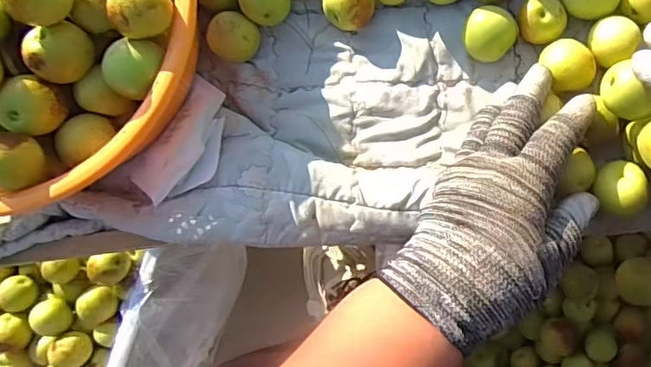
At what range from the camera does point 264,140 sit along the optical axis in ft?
1.318

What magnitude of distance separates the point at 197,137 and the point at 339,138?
0.104 m

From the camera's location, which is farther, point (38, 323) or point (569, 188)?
point (38, 323)

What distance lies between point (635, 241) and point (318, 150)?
1.255ft

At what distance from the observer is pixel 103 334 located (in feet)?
2.138

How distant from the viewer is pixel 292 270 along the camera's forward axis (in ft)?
2.597

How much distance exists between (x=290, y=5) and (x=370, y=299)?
23.8 centimetres

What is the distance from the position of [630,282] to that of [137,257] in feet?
1.688

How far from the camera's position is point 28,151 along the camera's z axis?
371 mm

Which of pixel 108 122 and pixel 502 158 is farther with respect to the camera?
pixel 108 122

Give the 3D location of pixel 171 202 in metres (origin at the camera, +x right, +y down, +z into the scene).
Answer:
(-0.108, 0.012, 0.409)

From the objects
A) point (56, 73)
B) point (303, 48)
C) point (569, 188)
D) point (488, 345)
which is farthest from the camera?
point (488, 345)

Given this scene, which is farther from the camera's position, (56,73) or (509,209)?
(56,73)

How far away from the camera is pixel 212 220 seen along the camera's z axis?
0.390 metres

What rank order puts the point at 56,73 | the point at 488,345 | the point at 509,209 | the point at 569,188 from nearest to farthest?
the point at 509,209 < the point at 569,188 < the point at 56,73 < the point at 488,345

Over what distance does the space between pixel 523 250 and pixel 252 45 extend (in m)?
0.257

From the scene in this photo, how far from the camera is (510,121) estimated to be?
308mm

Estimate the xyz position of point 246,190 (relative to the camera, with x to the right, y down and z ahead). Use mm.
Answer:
(-53, 4, 389)

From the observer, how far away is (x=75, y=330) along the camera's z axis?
0.652m

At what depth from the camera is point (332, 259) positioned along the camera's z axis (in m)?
0.734

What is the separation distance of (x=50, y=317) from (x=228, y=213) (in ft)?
1.239

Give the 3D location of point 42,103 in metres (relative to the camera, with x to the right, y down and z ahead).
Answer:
(-0.175, -0.052, 0.368)

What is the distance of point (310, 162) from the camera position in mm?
386
